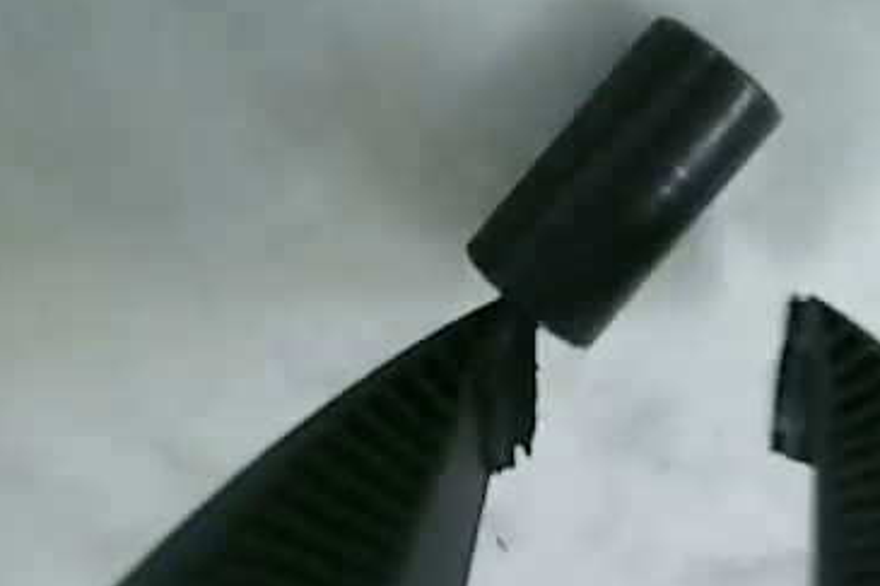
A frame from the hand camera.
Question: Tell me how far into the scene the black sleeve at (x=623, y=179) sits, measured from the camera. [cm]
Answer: That's 11.2 centimetres.

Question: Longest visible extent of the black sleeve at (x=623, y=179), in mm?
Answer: 34 millimetres.

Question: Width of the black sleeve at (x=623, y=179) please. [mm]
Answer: Close to 17 millimetres.

